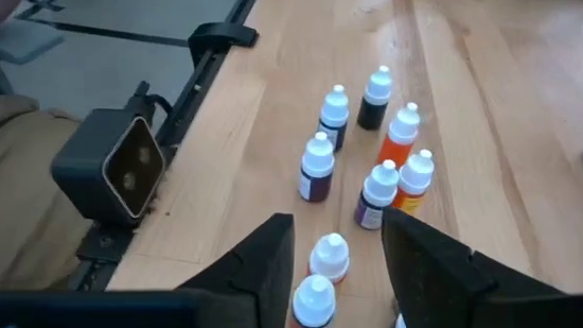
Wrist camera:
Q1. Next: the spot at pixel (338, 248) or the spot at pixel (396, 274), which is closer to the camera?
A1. spot at pixel (396, 274)

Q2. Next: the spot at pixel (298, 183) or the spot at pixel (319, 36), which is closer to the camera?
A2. spot at pixel (298, 183)

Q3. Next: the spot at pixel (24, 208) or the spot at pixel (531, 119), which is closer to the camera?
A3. spot at pixel (531, 119)

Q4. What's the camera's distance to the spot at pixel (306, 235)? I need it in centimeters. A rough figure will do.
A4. 20

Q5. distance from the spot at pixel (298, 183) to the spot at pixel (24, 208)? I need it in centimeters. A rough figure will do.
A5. 42

